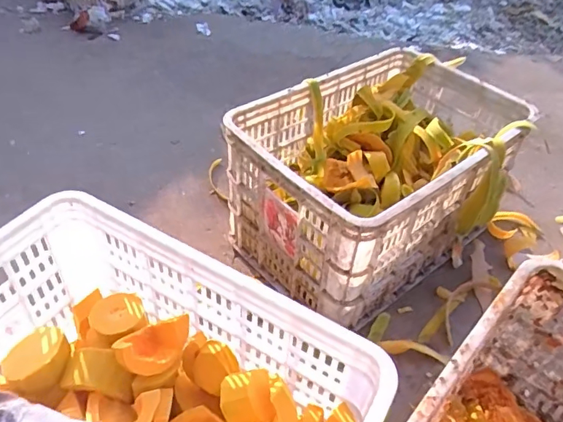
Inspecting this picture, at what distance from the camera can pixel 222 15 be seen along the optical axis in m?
1.977

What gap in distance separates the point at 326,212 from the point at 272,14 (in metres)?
1.560

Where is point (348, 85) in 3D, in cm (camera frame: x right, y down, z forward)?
(14.3, -26.9, 104.8)

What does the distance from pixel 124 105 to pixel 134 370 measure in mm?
921

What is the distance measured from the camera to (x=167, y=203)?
43.39 inches

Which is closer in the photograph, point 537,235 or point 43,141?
point 537,235

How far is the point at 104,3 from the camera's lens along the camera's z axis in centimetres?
172.8

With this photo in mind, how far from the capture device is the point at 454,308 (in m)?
0.942

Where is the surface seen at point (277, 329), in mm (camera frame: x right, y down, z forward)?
(-5, 150, 617)

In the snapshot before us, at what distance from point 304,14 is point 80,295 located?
1.693 meters

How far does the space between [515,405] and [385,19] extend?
2041mm

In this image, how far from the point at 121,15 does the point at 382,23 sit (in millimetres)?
1203

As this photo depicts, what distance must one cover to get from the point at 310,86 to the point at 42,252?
0.562m

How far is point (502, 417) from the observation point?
2.316 feet

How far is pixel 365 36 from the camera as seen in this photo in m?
2.167

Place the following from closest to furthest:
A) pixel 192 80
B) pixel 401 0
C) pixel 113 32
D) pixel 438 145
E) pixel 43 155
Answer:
pixel 438 145 < pixel 43 155 < pixel 192 80 < pixel 113 32 < pixel 401 0

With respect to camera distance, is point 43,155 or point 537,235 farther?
point 43,155

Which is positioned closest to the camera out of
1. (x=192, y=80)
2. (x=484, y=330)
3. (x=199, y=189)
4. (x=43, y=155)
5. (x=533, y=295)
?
(x=484, y=330)

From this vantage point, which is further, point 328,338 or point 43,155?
point 43,155

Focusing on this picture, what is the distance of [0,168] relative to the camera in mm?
1265

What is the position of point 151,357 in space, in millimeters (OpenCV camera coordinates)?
(-182, 206, 689)

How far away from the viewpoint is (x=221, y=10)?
2003mm

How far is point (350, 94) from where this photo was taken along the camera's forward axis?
106.0 centimetres
